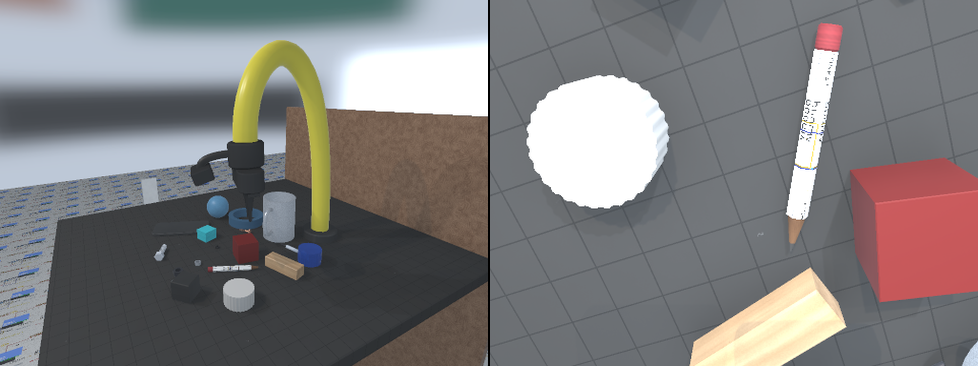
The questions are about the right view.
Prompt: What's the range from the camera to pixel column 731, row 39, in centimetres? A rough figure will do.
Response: Estimated at 20 centimetres.

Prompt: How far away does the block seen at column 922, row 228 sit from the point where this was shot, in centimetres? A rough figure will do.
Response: Roughly 18 centimetres from the viewpoint.

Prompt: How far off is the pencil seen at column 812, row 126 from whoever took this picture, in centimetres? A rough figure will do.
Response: It's roughly 20 centimetres from the lens.

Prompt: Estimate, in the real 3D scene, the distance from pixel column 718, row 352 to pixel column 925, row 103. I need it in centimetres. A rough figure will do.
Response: Somewhere around 16 centimetres.

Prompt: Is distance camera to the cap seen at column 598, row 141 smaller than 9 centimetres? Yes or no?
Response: no

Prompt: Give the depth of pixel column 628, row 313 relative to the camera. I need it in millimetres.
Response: Roughly 252 millimetres.

